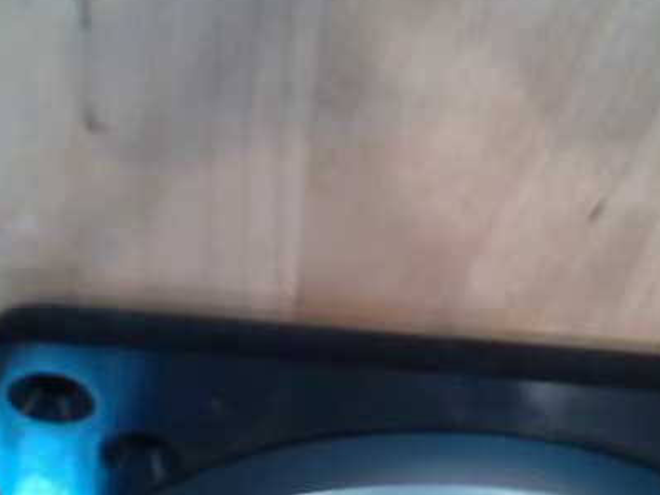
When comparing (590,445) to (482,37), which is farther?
(590,445)

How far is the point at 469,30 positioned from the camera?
0.097m

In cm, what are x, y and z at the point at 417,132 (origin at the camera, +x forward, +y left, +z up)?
(10.6, -0.9, 1.2)

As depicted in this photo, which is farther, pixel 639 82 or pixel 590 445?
pixel 590 445

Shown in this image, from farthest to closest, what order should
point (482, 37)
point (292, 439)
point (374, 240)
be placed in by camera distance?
1. point (292, 439)
2. point (374, 240)
3. point (482, 37)

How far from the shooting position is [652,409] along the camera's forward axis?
13.2cm

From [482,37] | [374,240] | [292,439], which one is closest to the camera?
[482,37]

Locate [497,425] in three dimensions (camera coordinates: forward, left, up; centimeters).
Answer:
(13.6, -2.2, -2.4)

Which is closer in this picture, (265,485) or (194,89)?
(194,89)

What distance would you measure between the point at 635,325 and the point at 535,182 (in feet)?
0.093

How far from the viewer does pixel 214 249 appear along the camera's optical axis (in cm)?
12.0

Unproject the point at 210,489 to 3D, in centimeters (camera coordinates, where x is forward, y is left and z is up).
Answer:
(14.1, 1.6, -3.3)

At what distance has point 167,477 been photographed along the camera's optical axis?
14.5 cm

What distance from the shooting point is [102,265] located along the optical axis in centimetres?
12.3

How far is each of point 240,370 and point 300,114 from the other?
39 mm

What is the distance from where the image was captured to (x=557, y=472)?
0.449 ft

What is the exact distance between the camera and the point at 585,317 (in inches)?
4.98

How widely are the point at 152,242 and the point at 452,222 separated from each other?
3.5 cm

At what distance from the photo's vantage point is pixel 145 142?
10.9 cm

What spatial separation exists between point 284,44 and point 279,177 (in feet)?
0.057

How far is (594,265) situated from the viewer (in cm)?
12.0

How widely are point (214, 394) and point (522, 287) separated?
42 millimetres
